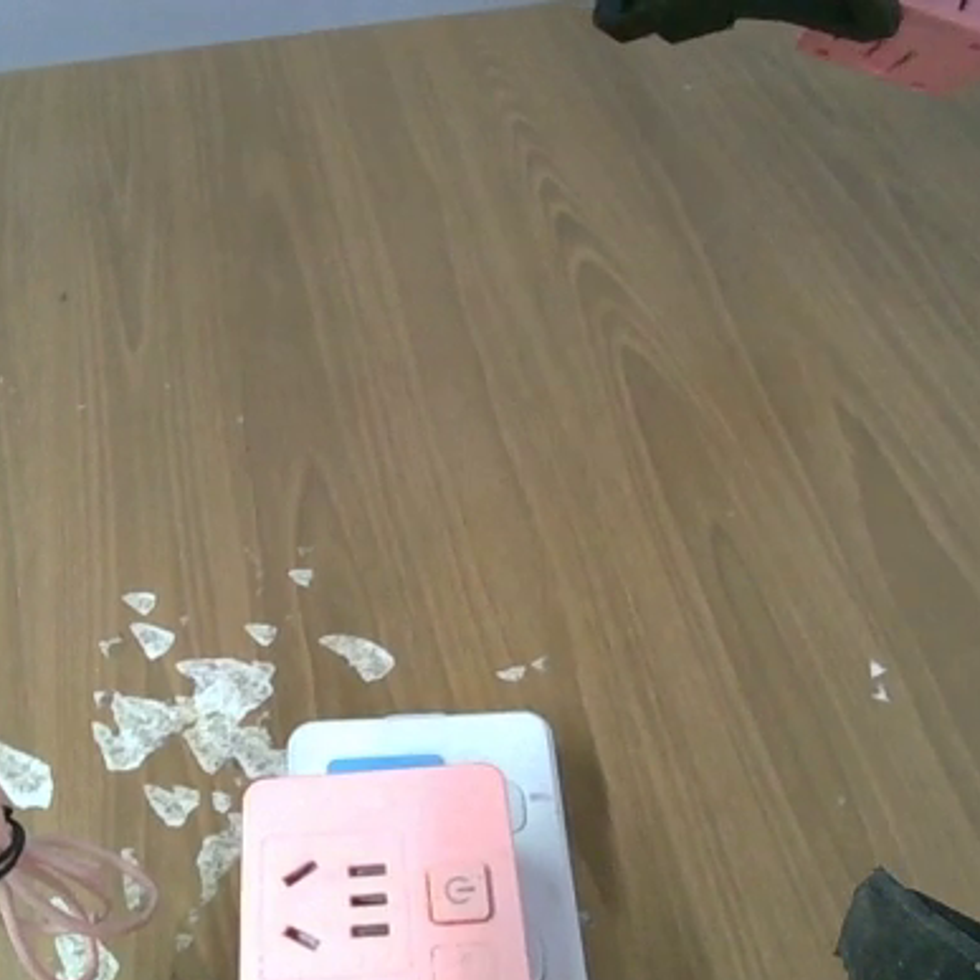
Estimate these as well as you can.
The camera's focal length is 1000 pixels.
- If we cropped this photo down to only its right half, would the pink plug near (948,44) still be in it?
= yes
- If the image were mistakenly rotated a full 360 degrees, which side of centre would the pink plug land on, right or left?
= right
